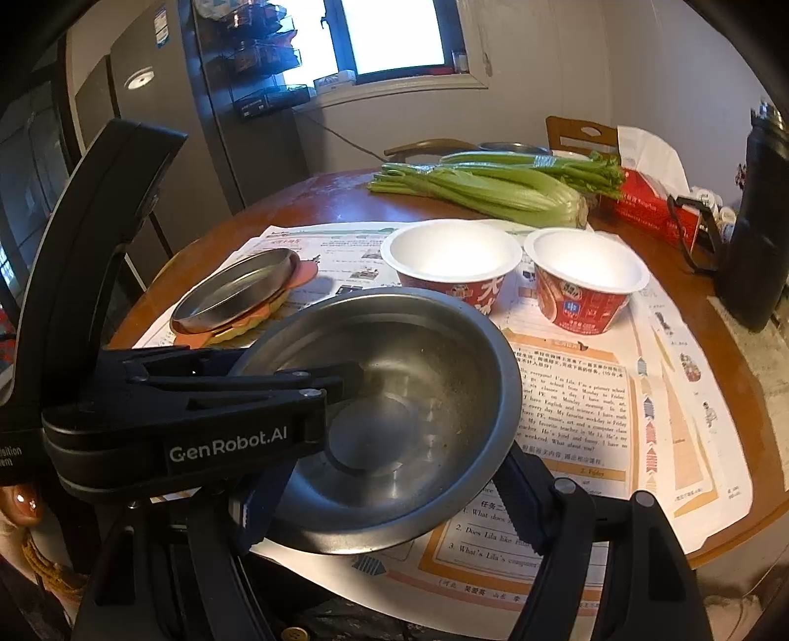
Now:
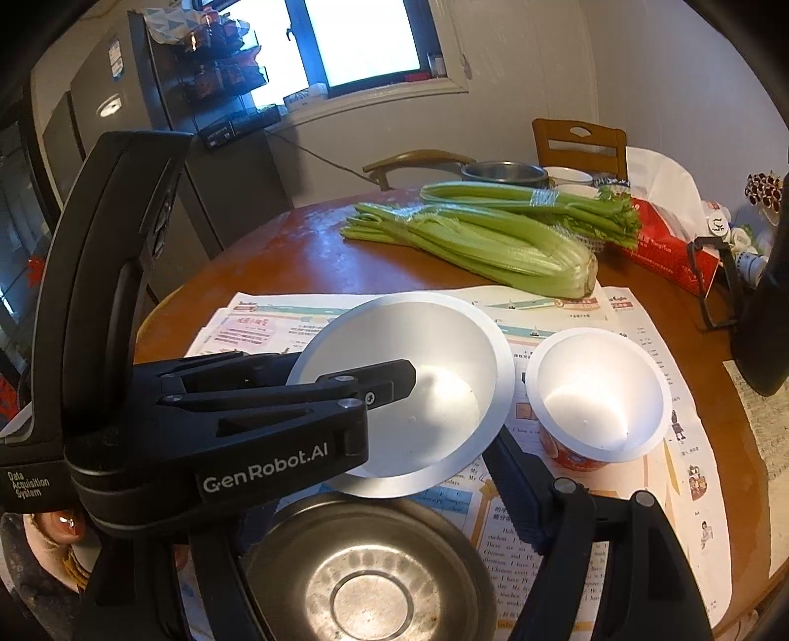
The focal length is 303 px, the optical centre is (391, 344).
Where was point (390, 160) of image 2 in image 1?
[411, 146]
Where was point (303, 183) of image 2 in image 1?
[326, 162]
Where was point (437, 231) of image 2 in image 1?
[453, 179]
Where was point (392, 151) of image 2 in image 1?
[413, 138]
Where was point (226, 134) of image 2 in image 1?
[260, 106]
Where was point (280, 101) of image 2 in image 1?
[310, 84]
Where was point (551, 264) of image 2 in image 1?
[547, 201]
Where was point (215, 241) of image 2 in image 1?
[240, 201]
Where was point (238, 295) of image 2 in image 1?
[270, 227]
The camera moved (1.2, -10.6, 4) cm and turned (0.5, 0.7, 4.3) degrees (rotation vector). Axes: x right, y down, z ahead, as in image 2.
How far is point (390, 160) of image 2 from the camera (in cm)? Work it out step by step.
In image 1: (411, 146)
Lens distortion: too large to triangulate
Depth ≈ 114.7 cm
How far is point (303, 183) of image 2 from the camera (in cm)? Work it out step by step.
In image 1: (326, 162)
Lens distortion: too large to triangulate
Depth ≈ 128.6 cm
